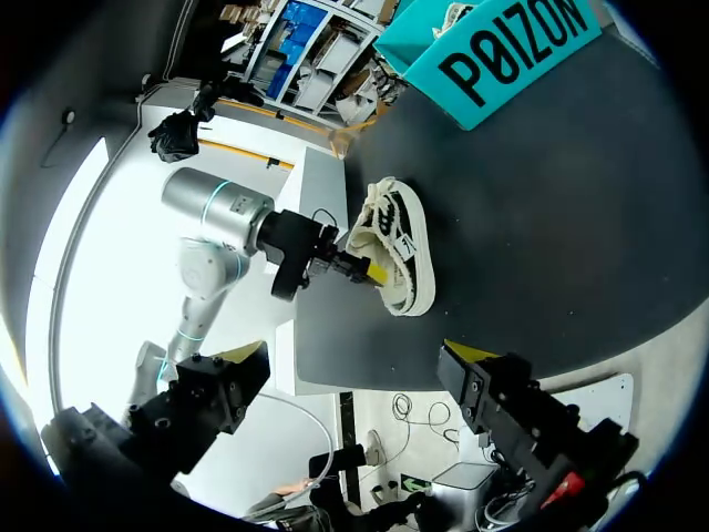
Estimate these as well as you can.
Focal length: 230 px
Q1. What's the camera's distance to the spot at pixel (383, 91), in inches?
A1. I'd estimate 58.1in.

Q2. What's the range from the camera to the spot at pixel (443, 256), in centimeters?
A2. About 33.6cm from the camera.

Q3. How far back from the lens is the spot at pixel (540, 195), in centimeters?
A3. 21.0cm.

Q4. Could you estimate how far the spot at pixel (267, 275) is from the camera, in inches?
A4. 65.5in, roughly.

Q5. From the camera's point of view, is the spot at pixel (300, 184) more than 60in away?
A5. no

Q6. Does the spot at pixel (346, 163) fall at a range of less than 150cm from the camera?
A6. yes

